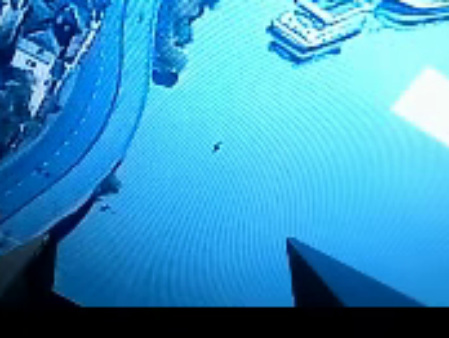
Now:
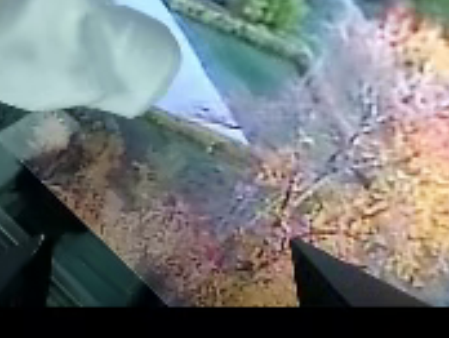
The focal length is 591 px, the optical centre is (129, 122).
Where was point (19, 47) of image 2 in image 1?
out of view
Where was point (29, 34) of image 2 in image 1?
out of view
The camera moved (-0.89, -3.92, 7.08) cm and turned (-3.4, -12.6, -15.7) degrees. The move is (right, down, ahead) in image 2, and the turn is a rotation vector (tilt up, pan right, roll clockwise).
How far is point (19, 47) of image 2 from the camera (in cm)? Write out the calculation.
Same point in image 1: out of view, so can't triangulate
Depth ≈ 22.7 cm
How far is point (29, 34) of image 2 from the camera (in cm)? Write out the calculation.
Same point in image 1: out of view, so can't triangulate
Depth ≈ 22.5 cm
